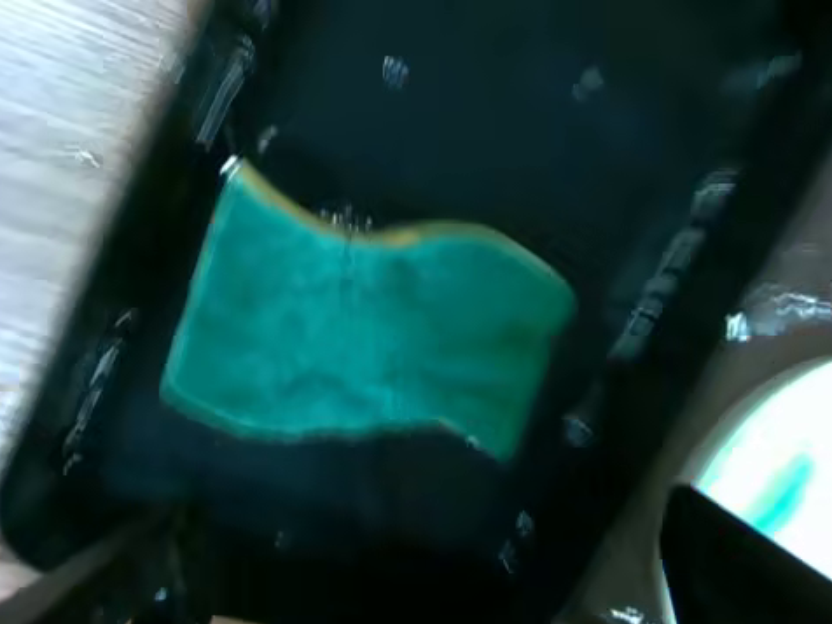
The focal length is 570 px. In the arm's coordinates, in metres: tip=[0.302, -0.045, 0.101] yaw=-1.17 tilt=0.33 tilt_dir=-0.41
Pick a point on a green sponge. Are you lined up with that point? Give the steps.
Green sponge: pixel (359, 334)
Going straight down, the gripper lands at: (374, 369)
Offset right in the image ≈ -0.004 m
Offset up in the image ≈ 0.011 m
Image right, in the arm's axes = (cos(yaw), sin(yaw)) = (cos(-1.17), sin(-1.17)) = (0.390, -0.921)
Image up, in the arm's axes = (-sin(yaw), cos(yaw)) = (0.921, 0.390)
Move = offset right × image right + offset up × image up = -0.004 × (0.390, -0.921) + 0.011 × (0.921, 0.390) = (0.009, 0.008) m
New position = tip + move = (0.302, -0.045) + (0.009, 0.008) = (0.311, -0.037) m
Distance to move = √(0.009² + 0.008²) = 0.012 m
Lined up (within 0.02 m)? 0.012 < 0.02, so yes
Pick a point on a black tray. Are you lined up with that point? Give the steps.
Black tray: pixel (374, 532)
Going straight down, the gripper lands at: (374, 369)
Offset right in the image ≈ 0.003 m
Offset up in the image ≈ -0.080 m
Image right, in the arm's axes = (cos(yaw), sin(yaw)) = (cos(-1.17), sin(-1.17)) = (0.390, -0.921)
Image up, in the arm's axes = (-sin(yaw), cos(yaw)) = (0.921, 0.390)
Move = offset right × image right + offset up × image up = 0.003 × (0.390, -0.921) + (-0.080) × (0.921, 0.390) = (-0.073, -0.034) m
New position = tip + move = (0.302, -0.045) + (-0.073, -0.034) = (0.229, -0.079) m
Distance to move = √((-0.073)² + (-0.034)²) = 0.081 m
Lined up (within 0.02 m)? 0.081 ≥ 0.02, so no
